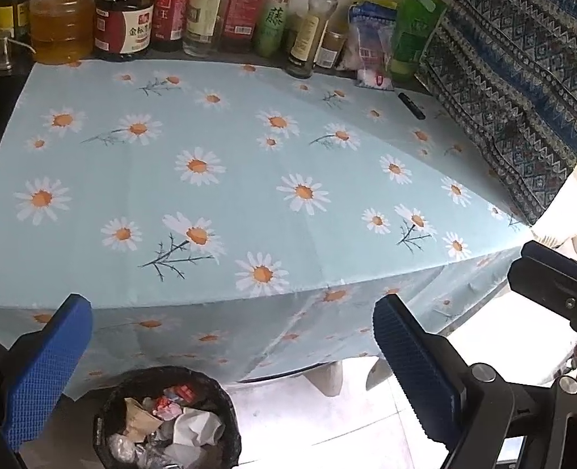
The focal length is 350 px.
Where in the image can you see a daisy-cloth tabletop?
(234, 174)

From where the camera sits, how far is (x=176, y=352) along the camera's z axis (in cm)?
44.7

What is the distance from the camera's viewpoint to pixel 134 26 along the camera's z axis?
0.439m

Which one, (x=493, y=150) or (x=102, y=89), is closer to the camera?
(x=102, y=89)

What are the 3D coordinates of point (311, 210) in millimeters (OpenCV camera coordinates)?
(27, -28, 419)

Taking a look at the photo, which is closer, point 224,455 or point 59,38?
point 59,38

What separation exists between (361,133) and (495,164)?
1.133 ft

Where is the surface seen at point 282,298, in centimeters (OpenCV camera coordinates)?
(-0.5, 6.5, 35.4)

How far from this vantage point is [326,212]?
0.426 metres

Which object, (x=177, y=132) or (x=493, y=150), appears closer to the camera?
(x=177, y=132)

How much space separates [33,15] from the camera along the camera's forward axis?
35.2cm

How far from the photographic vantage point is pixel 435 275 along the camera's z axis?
465mm

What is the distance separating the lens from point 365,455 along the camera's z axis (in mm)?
1081

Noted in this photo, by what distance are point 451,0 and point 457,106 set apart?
27.4 cm

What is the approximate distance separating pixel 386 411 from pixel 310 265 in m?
1.127

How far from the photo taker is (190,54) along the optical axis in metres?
0.544

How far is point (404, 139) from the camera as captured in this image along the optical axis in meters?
0.597

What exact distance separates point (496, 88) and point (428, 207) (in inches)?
14.07
